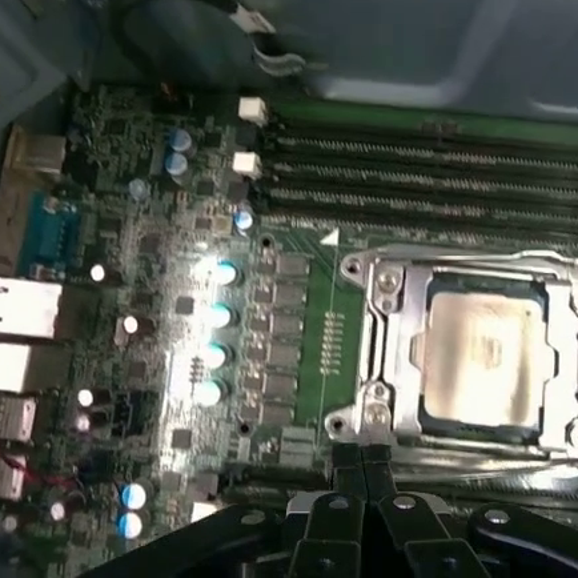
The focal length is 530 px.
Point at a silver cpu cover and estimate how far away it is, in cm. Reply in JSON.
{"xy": [481, 352], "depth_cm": 17.9}
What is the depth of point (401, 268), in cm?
18.6
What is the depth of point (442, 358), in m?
0.179
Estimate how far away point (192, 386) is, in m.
0.185
